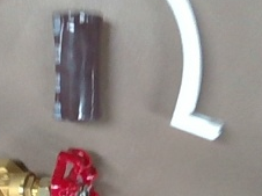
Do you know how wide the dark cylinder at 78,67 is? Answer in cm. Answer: Close to 2.6 centimeters.
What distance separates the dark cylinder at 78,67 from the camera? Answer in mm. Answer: Close to 255 millimeters.
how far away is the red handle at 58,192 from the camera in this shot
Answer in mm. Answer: That's 243 millimeters.
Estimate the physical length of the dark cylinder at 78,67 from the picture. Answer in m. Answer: Approximately 0.062 meters.
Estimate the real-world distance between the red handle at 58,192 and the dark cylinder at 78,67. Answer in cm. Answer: I get 7.1 centimeters.
